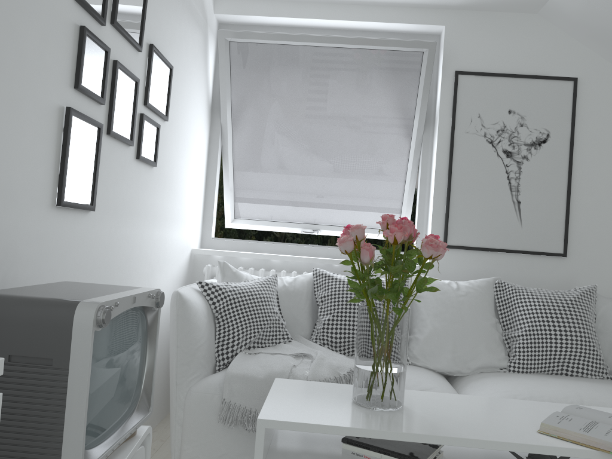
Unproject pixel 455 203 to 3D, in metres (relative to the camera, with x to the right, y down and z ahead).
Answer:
(0.90, -0.16, 3.18)

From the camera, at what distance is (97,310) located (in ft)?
3.46

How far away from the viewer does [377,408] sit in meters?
1.59

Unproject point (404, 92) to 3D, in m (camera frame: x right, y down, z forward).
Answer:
(0.61, -0.84, 3.27)

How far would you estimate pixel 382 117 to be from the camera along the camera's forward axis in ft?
11.0

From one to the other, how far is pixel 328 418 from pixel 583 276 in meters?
2.29

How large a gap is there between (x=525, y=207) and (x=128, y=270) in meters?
2.27

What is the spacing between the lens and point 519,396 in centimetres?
219

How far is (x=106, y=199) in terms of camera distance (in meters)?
1.96

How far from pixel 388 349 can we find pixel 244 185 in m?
2.26

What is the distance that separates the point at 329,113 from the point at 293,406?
219 centimetres

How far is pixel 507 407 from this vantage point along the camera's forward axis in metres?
1.74

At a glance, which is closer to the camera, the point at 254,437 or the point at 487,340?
the point at 254,437

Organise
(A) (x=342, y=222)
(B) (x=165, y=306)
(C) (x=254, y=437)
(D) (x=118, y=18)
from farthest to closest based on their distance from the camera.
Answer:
(A) (x=342, y=222) → (B) (x=165, y=306) → (C) (x=254, y=437) → (D) (x=118, y=18)

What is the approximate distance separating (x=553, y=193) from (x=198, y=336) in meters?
2.23

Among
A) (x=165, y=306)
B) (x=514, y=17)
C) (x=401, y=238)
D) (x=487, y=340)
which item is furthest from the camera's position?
(x=514, y=17)

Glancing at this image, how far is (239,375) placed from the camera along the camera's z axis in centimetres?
214

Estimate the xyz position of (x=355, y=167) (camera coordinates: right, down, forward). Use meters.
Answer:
(0.33, -0.41, 3.52)

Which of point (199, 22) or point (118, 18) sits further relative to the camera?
point (199, 22)

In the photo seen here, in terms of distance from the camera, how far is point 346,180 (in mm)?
3572

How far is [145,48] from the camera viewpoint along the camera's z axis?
7.32ft

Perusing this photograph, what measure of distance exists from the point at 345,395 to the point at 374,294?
38 centimetres

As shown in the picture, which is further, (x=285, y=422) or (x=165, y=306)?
(x=165, y=306)
